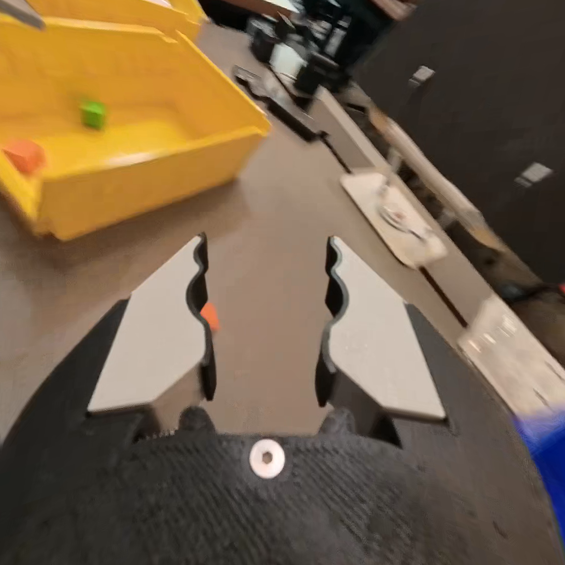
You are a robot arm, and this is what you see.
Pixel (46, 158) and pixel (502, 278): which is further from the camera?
pixel (502, 278)

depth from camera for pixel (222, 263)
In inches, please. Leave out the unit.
14.0

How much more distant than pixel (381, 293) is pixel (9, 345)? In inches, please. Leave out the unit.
5.1

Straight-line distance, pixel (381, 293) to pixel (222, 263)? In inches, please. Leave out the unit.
11.1

